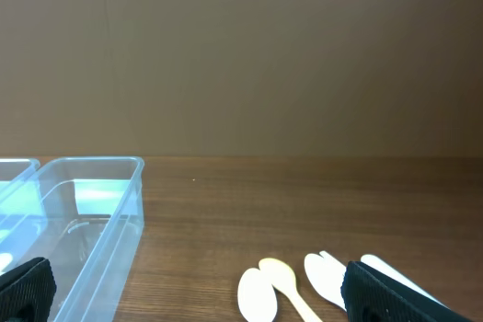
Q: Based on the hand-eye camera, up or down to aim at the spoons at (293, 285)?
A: down
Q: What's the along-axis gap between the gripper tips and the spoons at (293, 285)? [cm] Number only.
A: 15.8
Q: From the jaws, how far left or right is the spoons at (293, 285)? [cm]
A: right by 9.8
